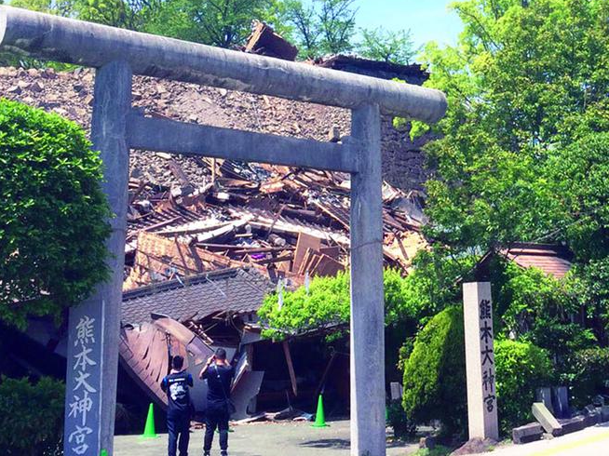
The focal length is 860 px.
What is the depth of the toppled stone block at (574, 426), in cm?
1228.9
